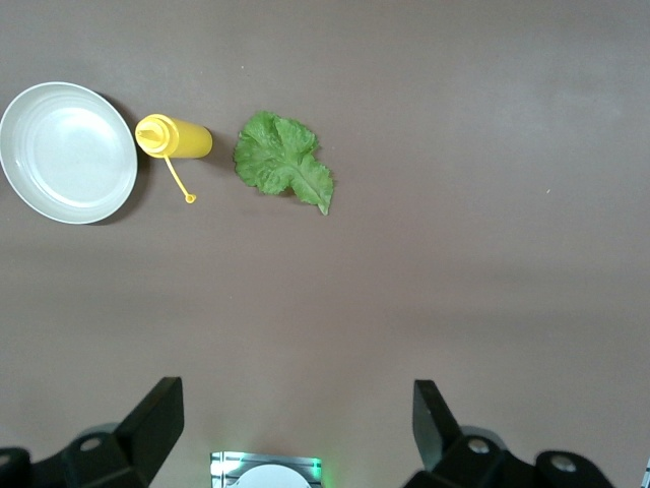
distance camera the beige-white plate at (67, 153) 57.5 cm
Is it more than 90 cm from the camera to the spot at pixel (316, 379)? no
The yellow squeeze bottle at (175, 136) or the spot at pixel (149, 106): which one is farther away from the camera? the spot at pixel (149, 106)
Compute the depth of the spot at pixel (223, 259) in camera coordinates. 61.6 cm
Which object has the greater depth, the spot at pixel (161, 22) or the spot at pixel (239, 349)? the spot at pixel (239, 349)
